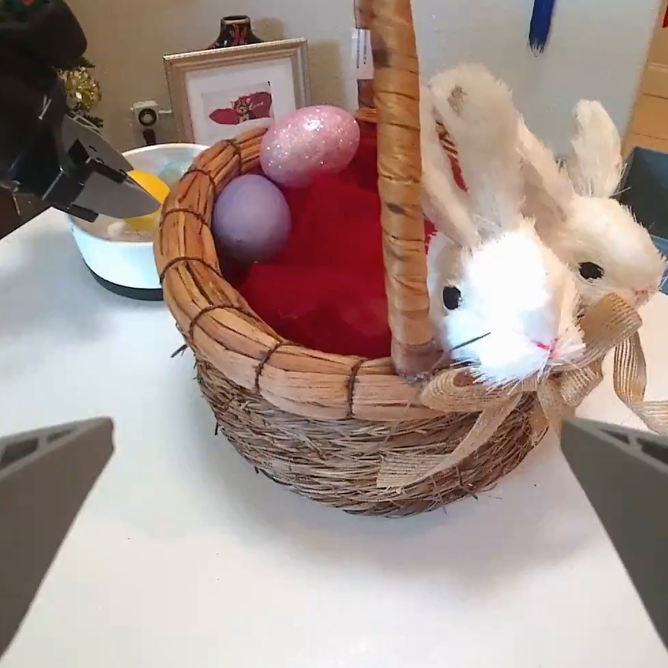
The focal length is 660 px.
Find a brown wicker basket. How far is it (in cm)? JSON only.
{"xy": [316, 421], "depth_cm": 27.4}
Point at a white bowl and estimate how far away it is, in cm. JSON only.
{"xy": [116, 252], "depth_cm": 43.6}
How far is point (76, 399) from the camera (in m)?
0.392
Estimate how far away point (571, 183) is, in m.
0.266
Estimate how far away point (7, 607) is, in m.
0.078
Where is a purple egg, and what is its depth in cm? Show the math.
Location: (249, 219)
Opposite edges: (236, 177), (263, 259)
Span in the image = sqrt((263 - 236)**2 + (259 - 177)**2) = 86 px
True span ~ 4.6 cm
Distance from the camera = focal length * true span / span in the image = 660 * 4.6 / 86 = 35.3 cm
